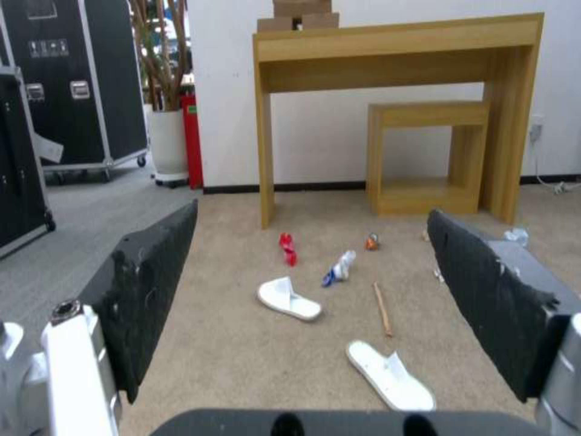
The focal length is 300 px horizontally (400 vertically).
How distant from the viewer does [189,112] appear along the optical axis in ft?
7.678

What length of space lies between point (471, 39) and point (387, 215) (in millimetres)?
796

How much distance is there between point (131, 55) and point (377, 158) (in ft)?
8.936

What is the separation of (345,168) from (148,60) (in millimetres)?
1711

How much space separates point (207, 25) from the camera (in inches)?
81.09

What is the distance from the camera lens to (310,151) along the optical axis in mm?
2226

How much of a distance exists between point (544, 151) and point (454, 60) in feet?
3.285

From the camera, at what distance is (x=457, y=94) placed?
208.3cm

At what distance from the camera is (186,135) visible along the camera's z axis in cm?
238.9

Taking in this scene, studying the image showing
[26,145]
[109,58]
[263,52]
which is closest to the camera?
[263,52]

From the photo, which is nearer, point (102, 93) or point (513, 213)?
point (513, 213)

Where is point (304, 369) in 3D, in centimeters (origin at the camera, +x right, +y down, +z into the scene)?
(4.5, 32.8, 86.0)

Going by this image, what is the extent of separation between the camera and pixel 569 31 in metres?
1.923

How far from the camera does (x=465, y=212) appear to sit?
1.727 metres

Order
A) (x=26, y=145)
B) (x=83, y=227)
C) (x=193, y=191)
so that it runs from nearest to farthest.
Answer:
(x=26, y=145) → (x=83, y=227) → (x=193, y=191)

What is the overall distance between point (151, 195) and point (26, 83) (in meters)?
1.390

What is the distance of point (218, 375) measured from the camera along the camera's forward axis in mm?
861

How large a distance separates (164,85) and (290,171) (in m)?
1.235

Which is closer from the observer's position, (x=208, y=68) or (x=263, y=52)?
(x=263, y=52)

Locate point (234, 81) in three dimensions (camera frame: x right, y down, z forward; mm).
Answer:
(-395, -758, 2137)

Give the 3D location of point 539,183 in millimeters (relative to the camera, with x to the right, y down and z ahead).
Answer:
(1859, -204, 2140)

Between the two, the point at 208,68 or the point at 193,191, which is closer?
the point at 208,68

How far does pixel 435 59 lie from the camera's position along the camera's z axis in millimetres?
1737
